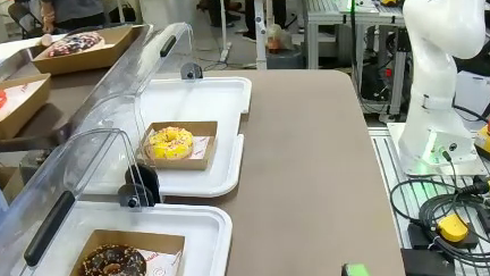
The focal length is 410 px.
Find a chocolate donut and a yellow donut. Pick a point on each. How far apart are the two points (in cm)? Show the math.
Chocolate donut: at (119, 265), depth ≈ 54.2 cm
Yellow donut: at (172, 143), depth ≈ 76.8 cm
Offset in the image plane ≈ 18.6 cm
Depth offset = 76.8 - 54.2 = 22.6 cm
Distance = sqrt(offset in the image plane^2 + depth offset^2) = sqrt(18.6^2 + 22.6^2) = 29.3 cm
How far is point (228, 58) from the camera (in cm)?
412.0
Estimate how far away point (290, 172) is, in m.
0.715
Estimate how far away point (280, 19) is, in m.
3.011
